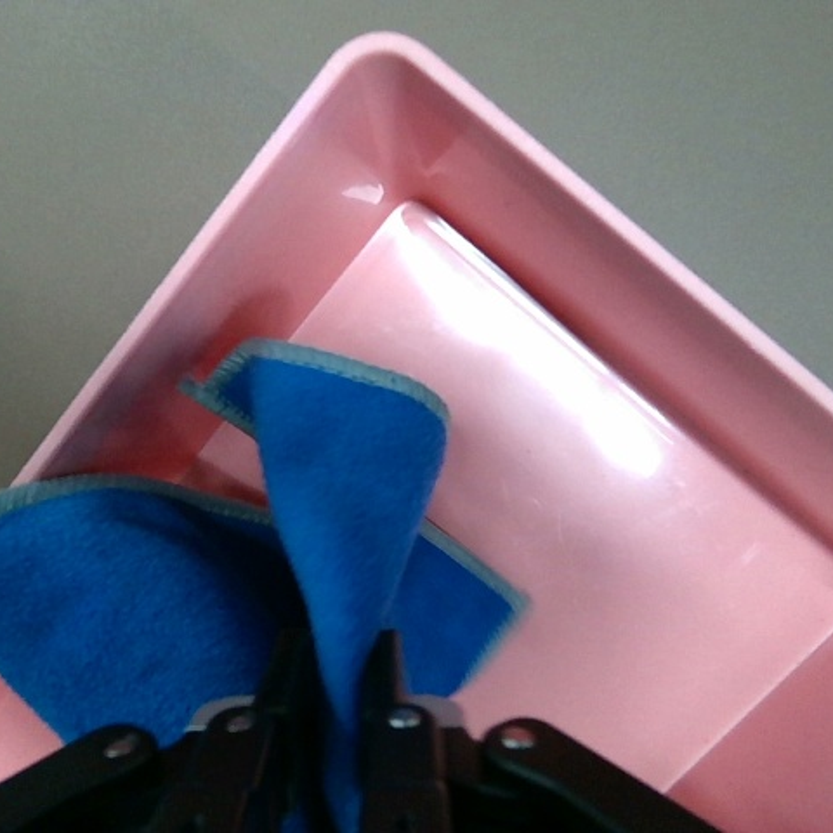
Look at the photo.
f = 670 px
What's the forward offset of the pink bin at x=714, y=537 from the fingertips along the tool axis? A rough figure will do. Still 0.09 metres.
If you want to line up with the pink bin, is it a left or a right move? Right!
